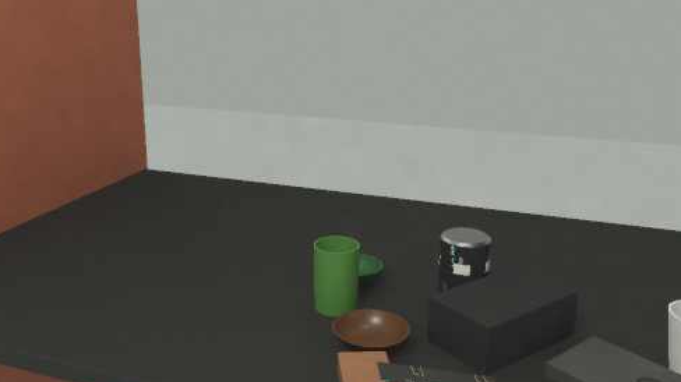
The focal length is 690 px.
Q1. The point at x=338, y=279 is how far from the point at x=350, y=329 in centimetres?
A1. 7.5 cm

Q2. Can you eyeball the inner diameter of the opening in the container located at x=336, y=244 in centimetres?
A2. 6.3 cm

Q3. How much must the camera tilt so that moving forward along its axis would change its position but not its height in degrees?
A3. 18 degrees

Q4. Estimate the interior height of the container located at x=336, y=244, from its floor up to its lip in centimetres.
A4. 9.9 cm

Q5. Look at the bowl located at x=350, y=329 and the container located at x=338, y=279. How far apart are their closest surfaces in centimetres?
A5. 3.3 cm

